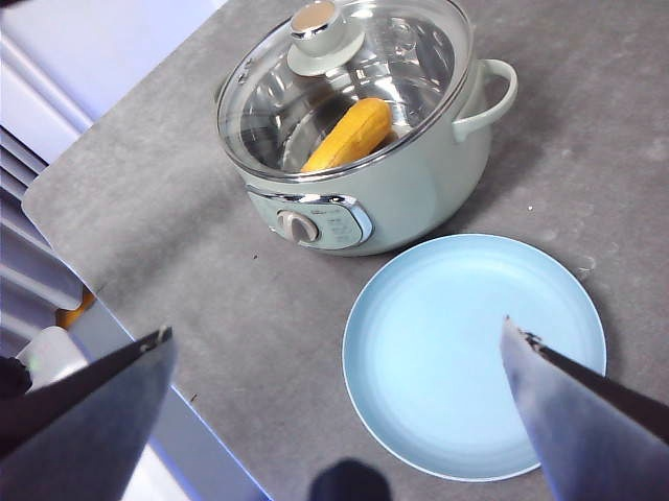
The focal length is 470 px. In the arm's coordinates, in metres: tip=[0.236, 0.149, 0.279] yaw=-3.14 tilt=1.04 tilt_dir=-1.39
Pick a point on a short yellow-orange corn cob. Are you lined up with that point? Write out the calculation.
Short yellow-orange corn cob: pixel (350, 135)
Where the gripper would land if lowered straight down: (446, 499)
Gap right in the image: about -0.044 m
Gap up in the image: about 0.299 m
Image right, in the arm's axes = (cos(yaw), sin(yaw)) = (cos(-3.14), sin(-3.14)) = (-1.000, -0.002)
Image up, in the arm's axes = (-sin(yaw), cos(yaw)) = (0.002, -1.000)
Move = gap right * image right + gap up * image up = -0.044 * (-1.000, -0.002) + 0.299 * (0.002, -1.000) = (0.045, -0.299) m
Goal = tip + move = (0.236, 0.149) + (0.045, -0.299) = (0.281, -0.150) m
Length of the move = sqrt(0.045^2 + (-0.299)^2) = 0.302 m
Lined up (within 0.02 m)? 0.302 >= 0.02, so no
